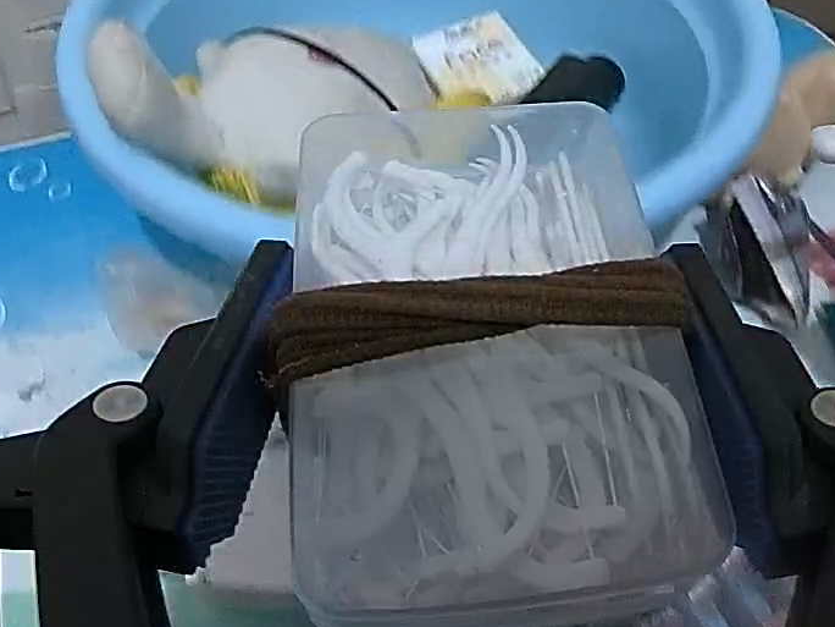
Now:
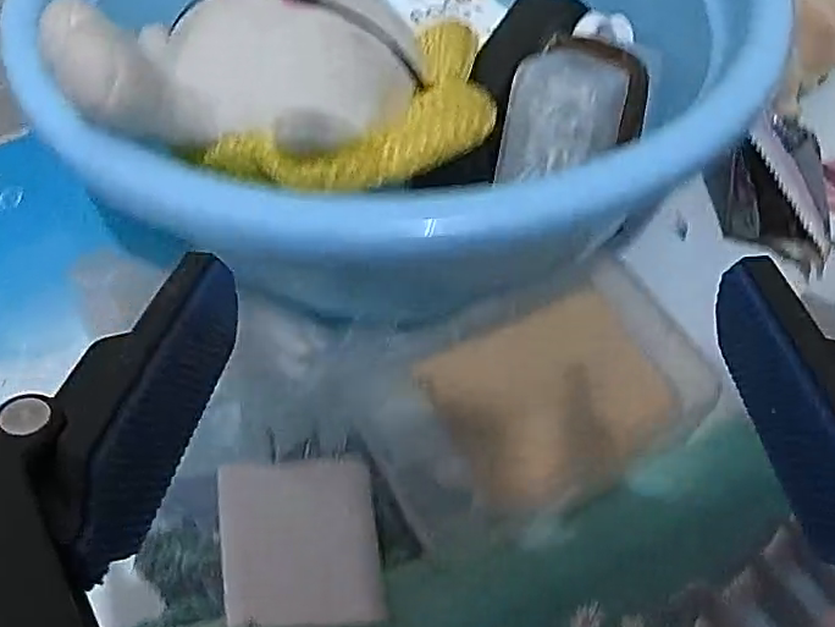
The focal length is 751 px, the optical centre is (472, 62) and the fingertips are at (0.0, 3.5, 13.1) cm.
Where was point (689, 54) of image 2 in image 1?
[686, 107]
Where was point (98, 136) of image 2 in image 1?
[126, 148]
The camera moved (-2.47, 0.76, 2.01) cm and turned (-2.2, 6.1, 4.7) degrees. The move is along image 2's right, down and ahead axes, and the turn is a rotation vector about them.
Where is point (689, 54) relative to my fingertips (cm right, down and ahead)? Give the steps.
Match in image 1: (686, 107)
Lens distortion: small
Without the rotation = (686, 107) rotated by (2.2, -6.1, -4.7) degrees = (603, 63)
Disparity in x = 603 - 689 = -86 px
Pixels from centre = 603 - 472 = 131 px
Depth = (focal length × move right - pixels from centre × move ahead) / disparity = (751 × (-2.47) - 131 × 2.01) / (-86) = (-1854.97 - 263.31) / (-86) = -2118.28 / (-86) = 24.6 cm
Right of the camera ≈ 7.3 cm
Down from the camera ≈ -0.3 cm
Offset = (right, down, depth) - fingertips = (7.3, -0.3, 24.6) - (0.0, 3.5, 13.1) = (7.3, -3.8, 11.5) cm
Between the fingers? no
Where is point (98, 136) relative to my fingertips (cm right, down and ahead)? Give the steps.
Match in image 1: (126, 148)
Lens distortion: noticeable, but triangulation still works here
Without the rotation = (126, 148) rotated by (2.2, -6.1, -4.7) degrees = (33, 156)
Disparity in x = 33 - 98 = -65 px
Pixels from centre = 33 - 472 = -439 px
Depth = (focal length × move right - pixels from centre × move ahead) / disparity = (751 × (-2.47) - (-439) × 2.01) / (-65) = (-1854.97 - (-882.39)) / (-65) = -972.58 / (-65) = 15.0 cm
Right of the camera ≈ -8.3 cm
Down from the camera ≈ 1.6 cm
Offset = (right, down, depth) - fingertips = (-8.3, 1.6, 15.0) - (0.0, 3.5, 13.1) = (-8.3, -1.9, 1.9) cm
Between the fingers? no
